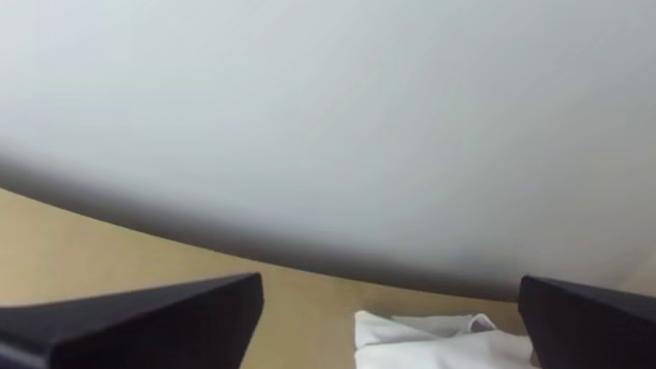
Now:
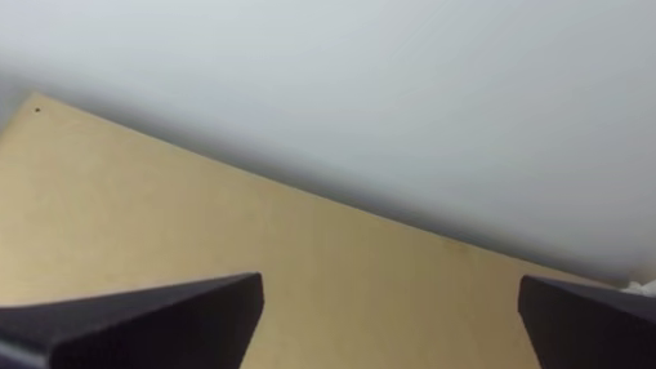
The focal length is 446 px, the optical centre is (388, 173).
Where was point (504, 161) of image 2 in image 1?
[400, 185]
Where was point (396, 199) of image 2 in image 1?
[286, 232]
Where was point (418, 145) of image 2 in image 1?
[299, 175]
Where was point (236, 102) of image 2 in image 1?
[102, 143]
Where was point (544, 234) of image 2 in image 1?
[458, 255]
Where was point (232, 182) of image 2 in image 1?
[92, 236]
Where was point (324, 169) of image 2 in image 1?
[203, 207]
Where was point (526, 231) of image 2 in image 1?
[437, 254]
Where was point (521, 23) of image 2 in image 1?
[402, 33]
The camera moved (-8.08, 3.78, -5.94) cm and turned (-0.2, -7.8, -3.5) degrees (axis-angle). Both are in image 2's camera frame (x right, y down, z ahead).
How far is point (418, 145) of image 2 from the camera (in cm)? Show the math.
Match in image 1: (299, 175)
Lens distortion: small
With the camera's turn undone = (299, 175) rotated by (0.2, 7.8, 3.5) degrees = (361, 170)
Disparity in x = 361 - 418 = -57 px
Pixels from centre = 361 - 388 = -27 px
Depth = (focal length × move right - pixels from centre × move ahead) / disparity = (446 × (-8.08) - (-27) × (-5.94)) / (-57) = (-3603.68 - 160.38) / (-57) = -3764.06 / (-57) = 66.0 cm
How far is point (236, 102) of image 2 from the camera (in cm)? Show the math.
Match in image 1: (102, 143)
Lens distortion: too large to triangulate
Depth ≈ 58.1 cm
